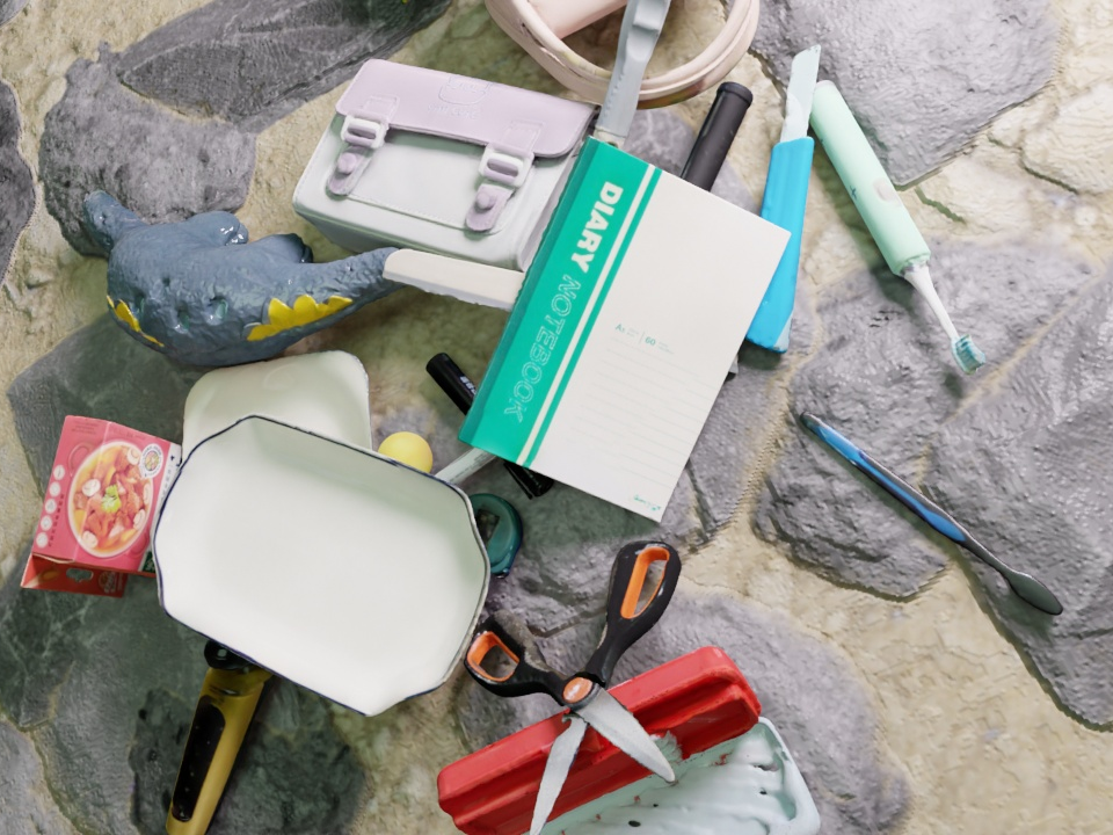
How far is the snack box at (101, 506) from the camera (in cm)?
80.0
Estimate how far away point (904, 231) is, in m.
0.676
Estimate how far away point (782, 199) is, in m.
0.701
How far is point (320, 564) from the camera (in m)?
0.715
